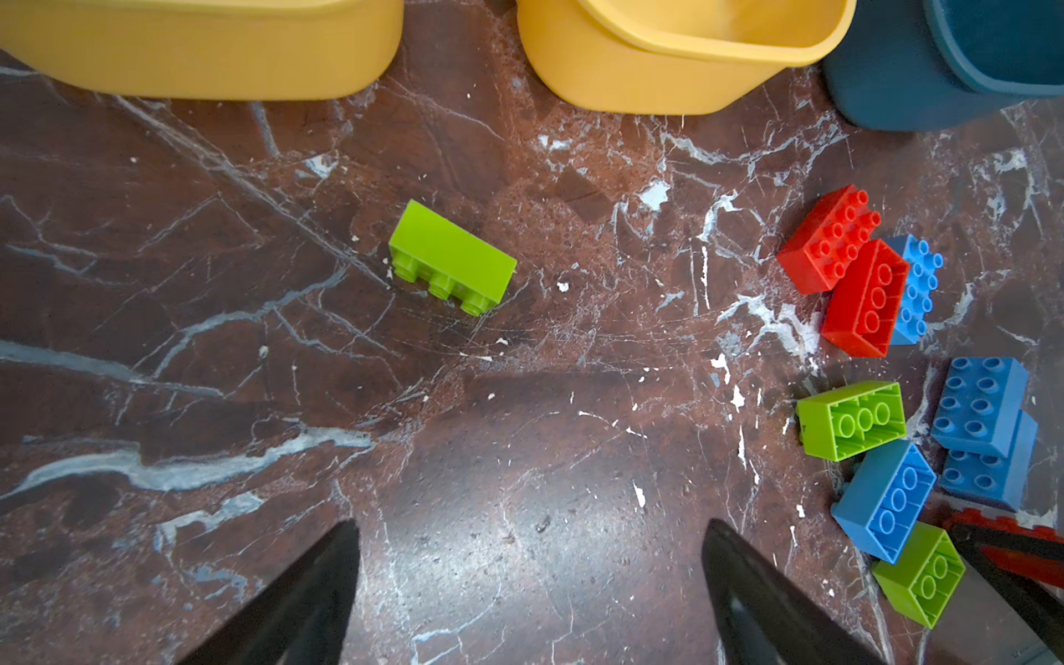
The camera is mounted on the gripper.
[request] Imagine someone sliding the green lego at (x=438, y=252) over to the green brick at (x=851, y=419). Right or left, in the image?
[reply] Right
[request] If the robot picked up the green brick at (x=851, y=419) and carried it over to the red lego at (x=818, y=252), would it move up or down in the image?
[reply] Up
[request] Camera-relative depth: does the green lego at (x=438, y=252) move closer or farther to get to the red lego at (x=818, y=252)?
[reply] Farther
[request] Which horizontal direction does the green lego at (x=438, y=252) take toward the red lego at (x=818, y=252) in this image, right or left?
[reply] Right
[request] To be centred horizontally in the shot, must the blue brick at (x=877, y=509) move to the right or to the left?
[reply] Left
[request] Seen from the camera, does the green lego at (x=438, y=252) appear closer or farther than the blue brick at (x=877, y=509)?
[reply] Closer
